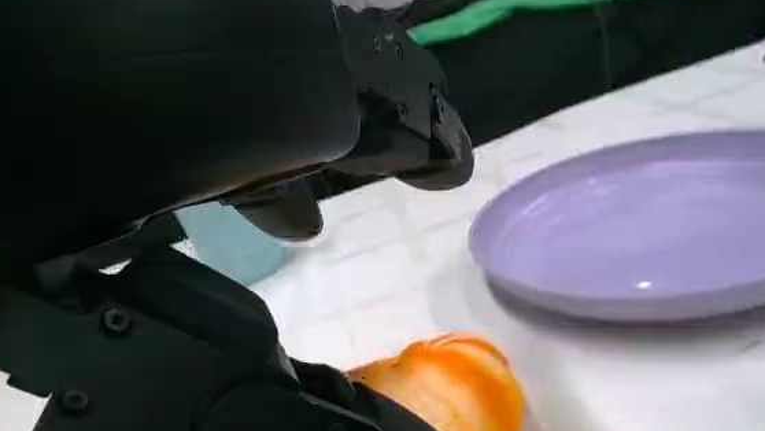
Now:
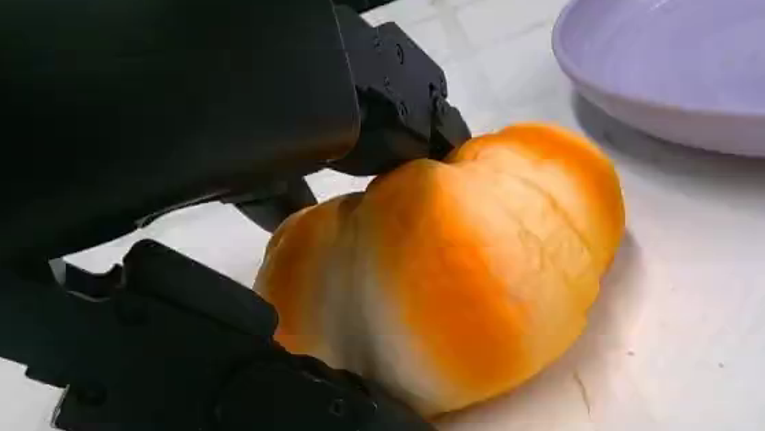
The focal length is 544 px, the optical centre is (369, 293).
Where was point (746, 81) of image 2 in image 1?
[590, 271]
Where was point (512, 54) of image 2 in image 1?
[445, 239]
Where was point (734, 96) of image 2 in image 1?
[583, 280]
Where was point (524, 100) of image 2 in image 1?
[453, 276]
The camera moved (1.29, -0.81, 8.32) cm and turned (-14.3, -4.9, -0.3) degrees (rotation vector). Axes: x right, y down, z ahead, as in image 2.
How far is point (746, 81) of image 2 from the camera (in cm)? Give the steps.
Match in image 1: (590, 271)
Lens distortion: small
Without the rotation = (590, 271) rotated by (14.3, 4.9, 0.3) degrees = (658, 128)
Shift in x = 658 − 746 = -88 px
Pixels from centre = 658 − 369 = 289 px
Depth = (focal length × move right − pixels from centre × move ahead) ÷ shift = (544 × 1.29 − 289 × 8.32) ÷ (-88) = (701.76 − 2404.48) ÷ (-88) = -1702.72 ÷ (-88) = 19.3 cm
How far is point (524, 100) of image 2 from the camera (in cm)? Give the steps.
Match in image 1: (453, 276)
Lens distortion: small
Without the rotation = (453, 276) rotated by (14.3, 4.9, 0.3) degrees = (507, 135)
Shift in y = 135 − 100 = 35 px
Pixels from centre = 135 − 293 = -158 px
Depth = (focal length × move down − pixels from centre × move ahead) ÷ shift = (544 × (-0.81) − (-158) × 8.32) ÷ 35 = (-440.64 − (-1314.56)) ÷ 35 = 873.92 ÷ 35 = 25.0 cm
